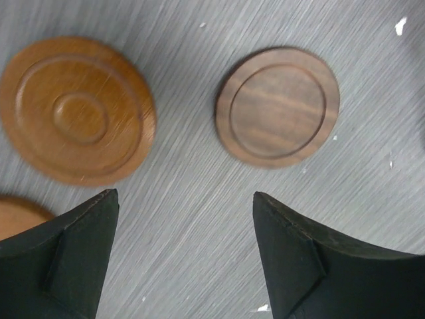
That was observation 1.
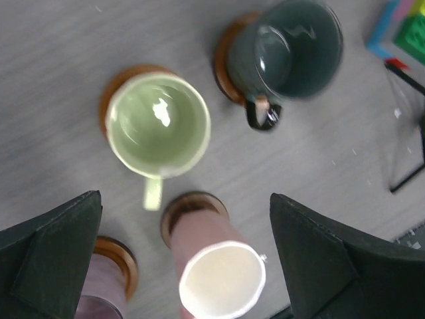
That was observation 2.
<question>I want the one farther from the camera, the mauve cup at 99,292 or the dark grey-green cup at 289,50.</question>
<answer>dark grey-green cup</answer>
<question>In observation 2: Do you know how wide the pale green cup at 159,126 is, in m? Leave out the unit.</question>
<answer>0.087</answer>
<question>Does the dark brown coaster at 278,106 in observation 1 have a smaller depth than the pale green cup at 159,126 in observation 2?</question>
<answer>Yes</answer>
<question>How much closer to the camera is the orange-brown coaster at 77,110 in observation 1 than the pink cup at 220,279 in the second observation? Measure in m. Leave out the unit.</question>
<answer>0.079</answer>
